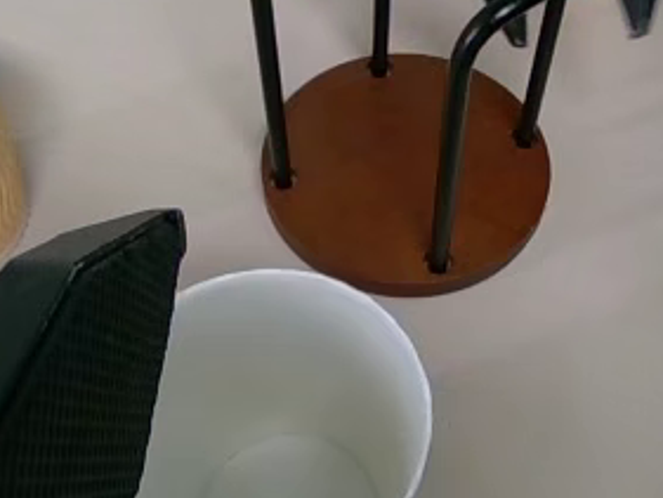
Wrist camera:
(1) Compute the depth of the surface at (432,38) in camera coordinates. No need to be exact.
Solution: Around 374 millimetres.
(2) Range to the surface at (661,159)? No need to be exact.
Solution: Around 341 millimetres.
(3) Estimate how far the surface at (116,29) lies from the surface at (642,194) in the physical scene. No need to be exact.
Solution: Around 219 millimetres.
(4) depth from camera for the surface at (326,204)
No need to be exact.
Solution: Around 326 millimetres.
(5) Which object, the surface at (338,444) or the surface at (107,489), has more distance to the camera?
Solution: The surface at (338,444).
